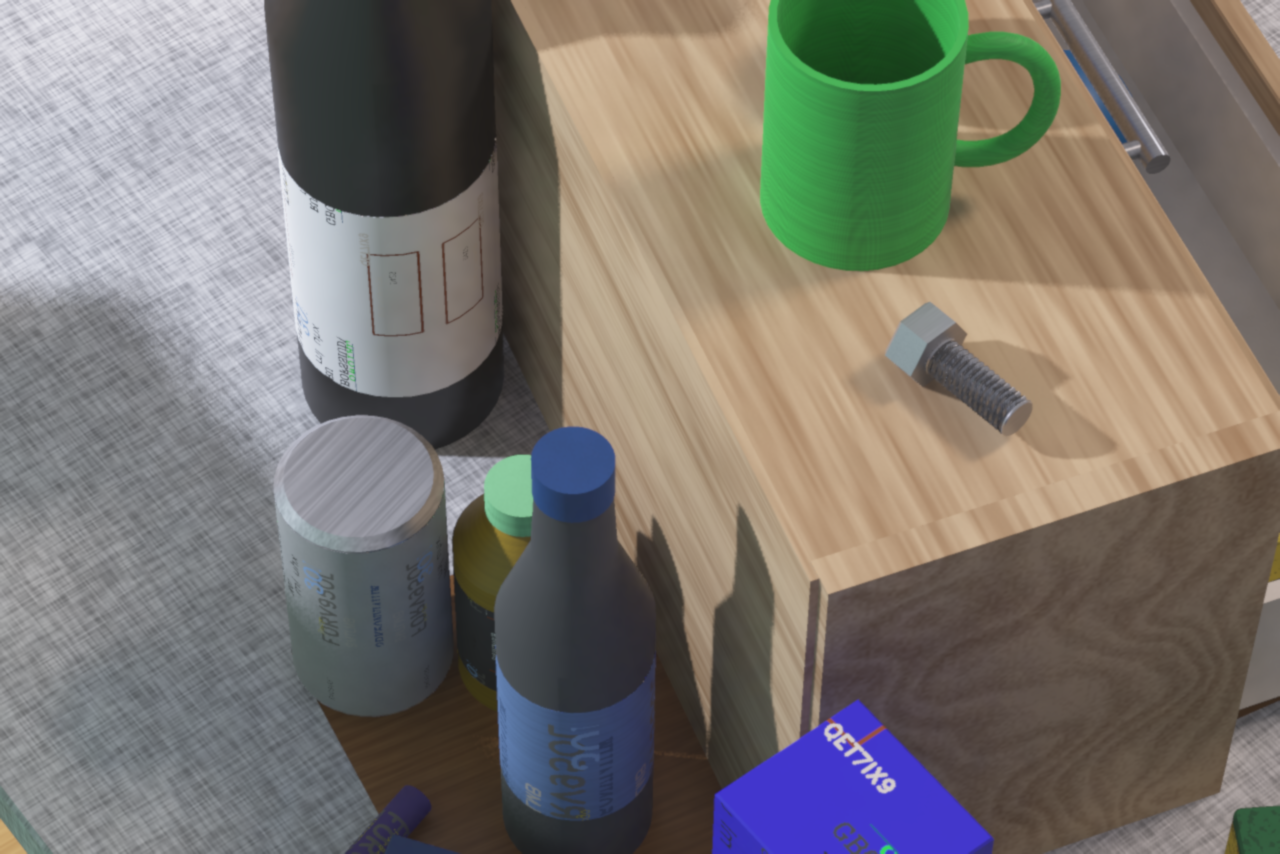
- camera to the mug @ (882, 140) distance pls
No need to be exact.
- 1.4 m.
- Estimate how far from the lens the bottle @ (575, 664) is. No need to be exact.
- 1.4 m.
- how far away is the bolt @ (956, 368) from the camera in this shot
No need to be exact.
- 1.4 m.
- From the camera's point of view, which is nearer: the can @ (365, 564) or the spot at (183, 202)?
- The can @ (365, 564).
